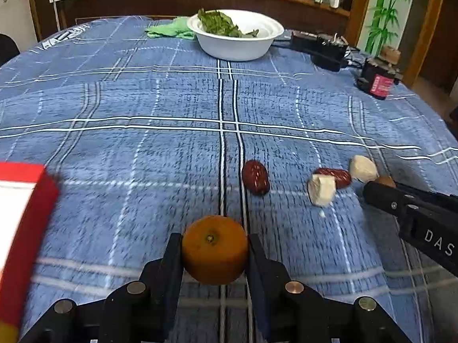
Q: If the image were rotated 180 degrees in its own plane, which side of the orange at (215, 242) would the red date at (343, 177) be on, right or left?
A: left
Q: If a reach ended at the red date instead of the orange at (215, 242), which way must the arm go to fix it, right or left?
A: left
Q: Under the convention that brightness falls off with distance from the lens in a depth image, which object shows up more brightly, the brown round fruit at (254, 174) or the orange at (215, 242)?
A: the orange
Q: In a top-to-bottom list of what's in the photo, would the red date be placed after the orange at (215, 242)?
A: no
